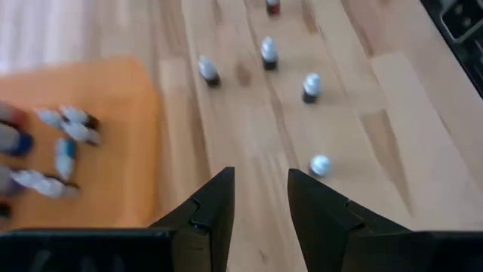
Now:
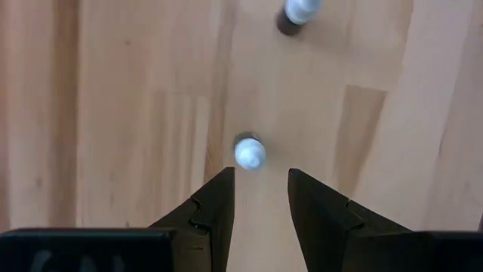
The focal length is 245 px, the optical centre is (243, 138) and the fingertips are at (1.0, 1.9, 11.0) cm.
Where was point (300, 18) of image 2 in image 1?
[314, 91]
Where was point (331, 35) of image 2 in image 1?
[334, 95]
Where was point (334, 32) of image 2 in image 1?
[335, 93]
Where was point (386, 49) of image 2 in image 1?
[369, 89]
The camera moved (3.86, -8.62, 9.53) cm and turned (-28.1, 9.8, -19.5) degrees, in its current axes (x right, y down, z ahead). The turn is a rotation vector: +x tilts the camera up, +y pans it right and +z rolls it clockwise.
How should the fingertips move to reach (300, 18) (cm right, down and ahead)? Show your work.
Same point in image 1: (314, 91)
Lens distortion: small
Without the rotation = (314, 91) rotated by (28.1, -9.8, 19.5) degrees = (317, -24)
Disparity in y = -24 - 18 = -42 px
Pixels from centre = -24 - 138 = -162 px
Depth = (focal length × move down - pixels from centre × move ahead) / disparity = (245 × (-8.62) - (-162) × 9.53) / (-42) = (-2111.9 - (-1543.86)) / (-42) = -568.04 / (-42) = 13.5 cm
Right of the camera = (x - centre x) × depth / focal length = (300 - 243) × 13.5 / 245 = 3.1 cm
Down from the camera = (y - centre y) × depth / focal length = (18 - 138) × 13.5 / 245 = -6.6 cm
From the fingertips = (right, down, depth) - fingertips = (3.1, -6.6, 13.5) - (1.0, 1.9, 11.0) = (2.1, -8.5, 2.5) cm
Between the fingers? no
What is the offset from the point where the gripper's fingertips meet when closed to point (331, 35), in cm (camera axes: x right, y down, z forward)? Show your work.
Same point in image 1: (334, 95)
Lens distortion: small
Without the rotation = (334, 95) rotated by (28.1, -9.8, 19.5) degrees = (334, -9)
Disparity in y = -9 - 35 = -44 px
Pixels from centre = -9 - 138 = -147 px
Depth = (focal length × move down - pixels from centre × move ahead) / disparity = (245 × (-8.62) - (-147) × 9.53) / (-44) = (-2111.9 - (-1400.91)) / (-44) = -710.99 / (-44) = 16.2 cm
Right of the camera = (x - centre x) × depth / focal length = (331 - 243) × 16.2 / 245 = 5.8 cm
Down from the camera = (y - centre y) × depth / focal length = (35 - 138) × 16.2 / 245 = -6.8 cm
From the fingertips = (right, down, depth) - fingertips = (5.8, -6.8, 16.2) - (1.0, 1.9, 11.0) = (4.8, -8.7, 5.2) cm
Between the fingers? no
